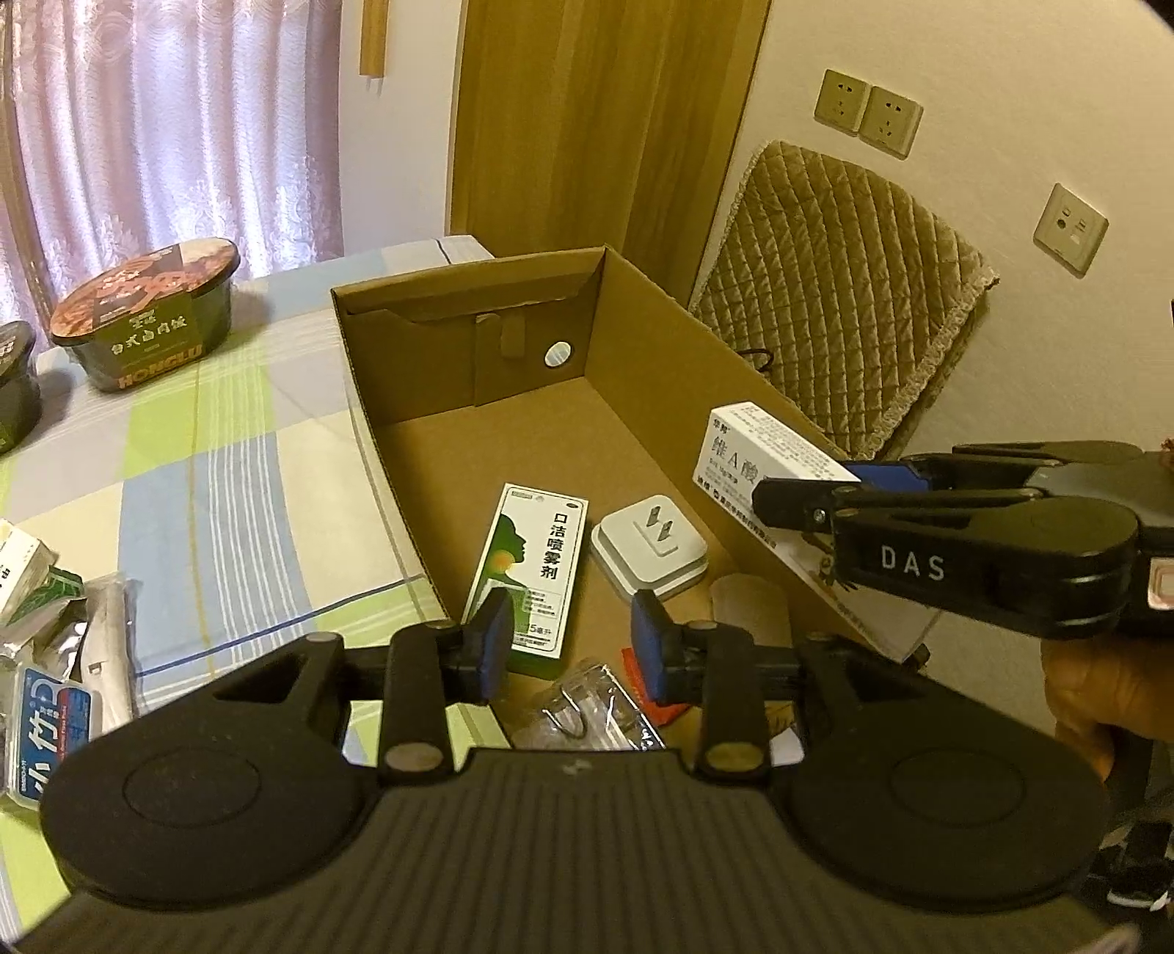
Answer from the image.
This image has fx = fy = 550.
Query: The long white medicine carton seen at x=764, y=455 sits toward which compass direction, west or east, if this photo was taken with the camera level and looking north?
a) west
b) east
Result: b
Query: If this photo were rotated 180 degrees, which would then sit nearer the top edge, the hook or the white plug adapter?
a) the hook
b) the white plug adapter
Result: a
